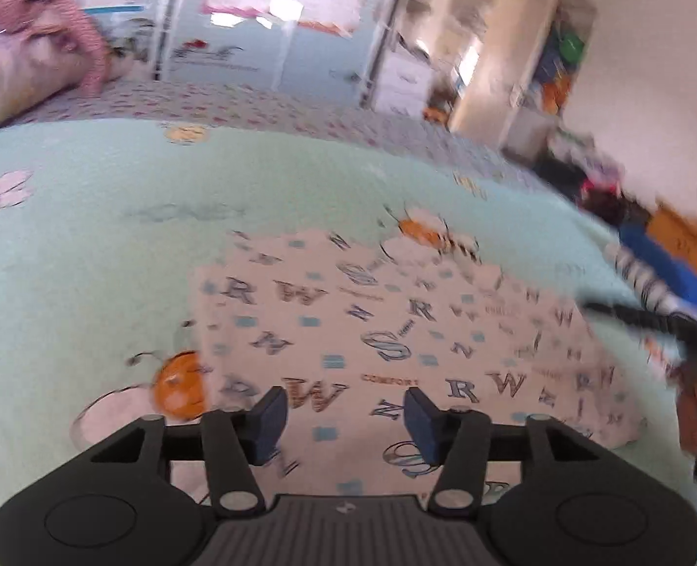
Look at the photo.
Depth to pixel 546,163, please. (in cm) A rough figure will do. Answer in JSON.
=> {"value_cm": 165}
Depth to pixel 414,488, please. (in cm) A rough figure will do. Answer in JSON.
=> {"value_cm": 17}
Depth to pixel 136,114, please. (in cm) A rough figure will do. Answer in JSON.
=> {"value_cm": 63}
